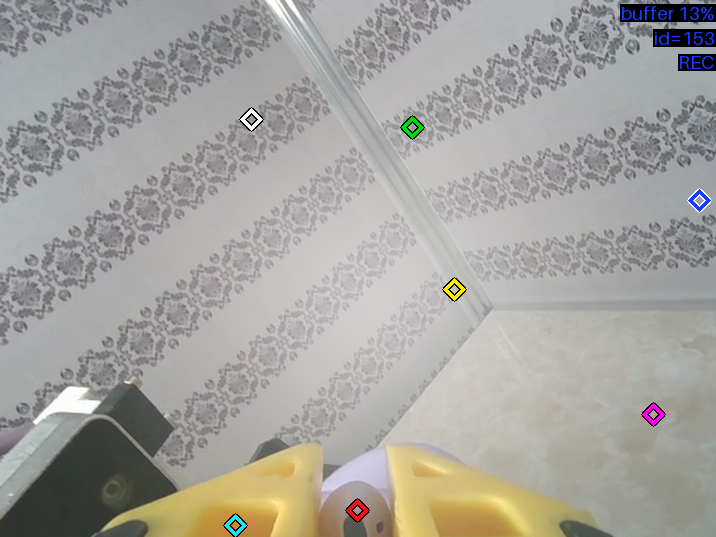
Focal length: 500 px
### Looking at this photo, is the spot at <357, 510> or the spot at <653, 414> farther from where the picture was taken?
spot at <653, 414>

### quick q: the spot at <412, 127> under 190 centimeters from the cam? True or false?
true

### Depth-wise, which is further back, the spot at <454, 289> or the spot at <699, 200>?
spot at <454, 289>

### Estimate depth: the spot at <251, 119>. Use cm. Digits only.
75.6

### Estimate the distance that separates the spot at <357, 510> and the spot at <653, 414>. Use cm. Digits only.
52.3

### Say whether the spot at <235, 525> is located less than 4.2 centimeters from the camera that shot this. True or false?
false

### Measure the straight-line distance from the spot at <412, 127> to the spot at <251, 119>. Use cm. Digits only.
25.0

